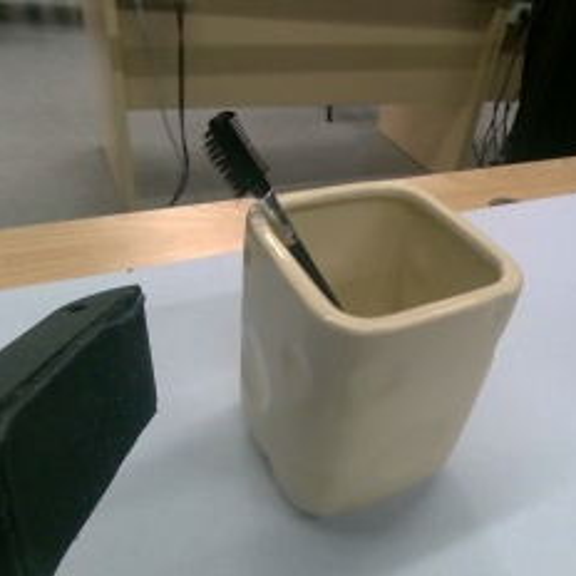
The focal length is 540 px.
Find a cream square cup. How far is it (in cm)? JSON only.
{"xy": [371, 361], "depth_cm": 15.9}
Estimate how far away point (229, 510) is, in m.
0.216
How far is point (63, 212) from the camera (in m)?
1.577
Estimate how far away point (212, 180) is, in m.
1.839
